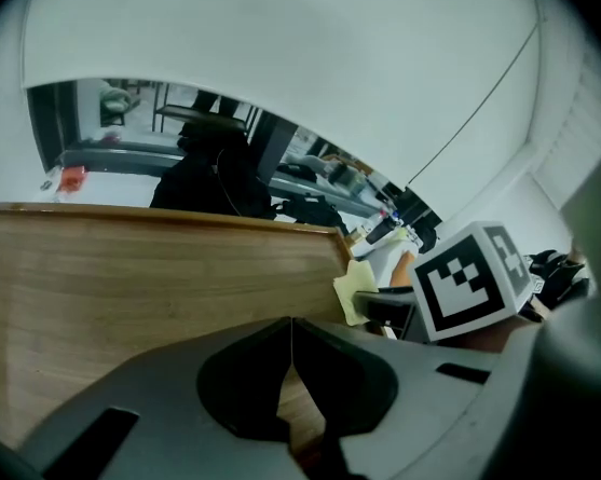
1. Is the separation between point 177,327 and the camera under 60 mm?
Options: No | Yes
No
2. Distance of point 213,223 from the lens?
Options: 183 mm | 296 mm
183 mm
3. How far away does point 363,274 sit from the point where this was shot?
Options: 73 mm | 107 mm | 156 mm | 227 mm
227 mm
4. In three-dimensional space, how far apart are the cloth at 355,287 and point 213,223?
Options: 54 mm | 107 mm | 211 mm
211 mm
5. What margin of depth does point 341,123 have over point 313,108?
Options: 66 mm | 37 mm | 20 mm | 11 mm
66 mm
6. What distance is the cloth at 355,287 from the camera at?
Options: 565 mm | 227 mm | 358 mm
227 mm
